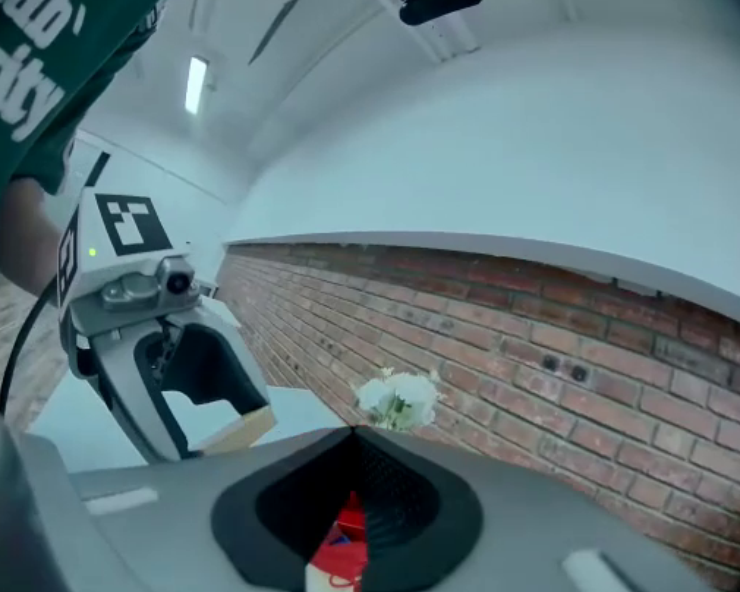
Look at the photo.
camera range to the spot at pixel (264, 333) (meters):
1.47
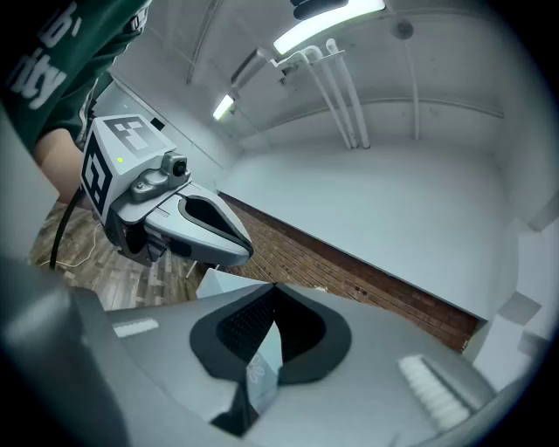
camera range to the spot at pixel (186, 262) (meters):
2.05
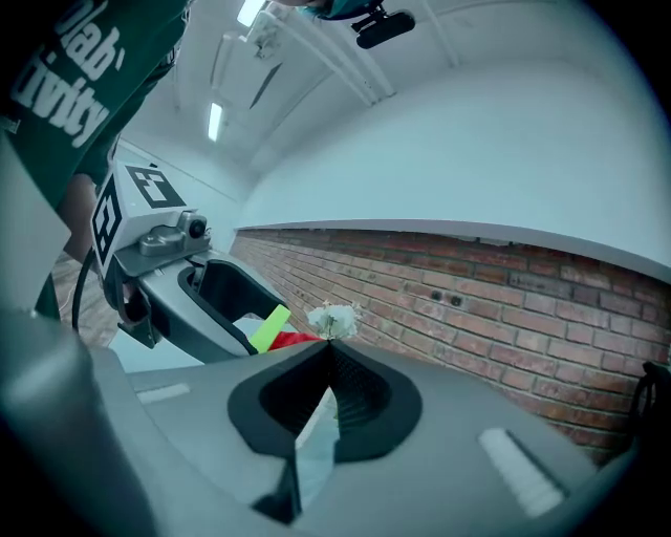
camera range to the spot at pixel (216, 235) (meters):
3.49
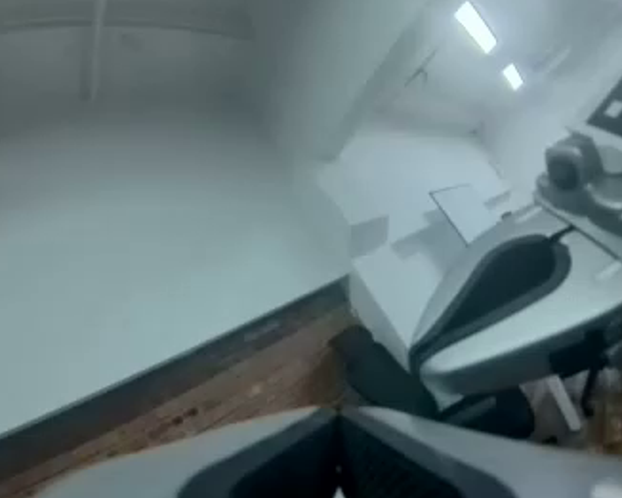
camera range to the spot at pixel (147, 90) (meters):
1.82
